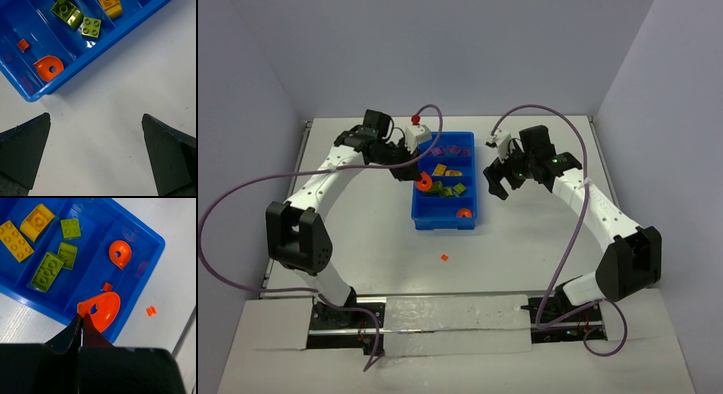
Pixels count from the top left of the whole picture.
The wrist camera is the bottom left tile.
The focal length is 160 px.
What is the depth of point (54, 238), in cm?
29.8
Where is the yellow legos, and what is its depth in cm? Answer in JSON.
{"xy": [14, 241], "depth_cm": 26.6}
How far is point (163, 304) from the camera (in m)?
0.368
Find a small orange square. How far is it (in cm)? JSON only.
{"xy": [107, 286], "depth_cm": 32.2}
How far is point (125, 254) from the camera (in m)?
0.312
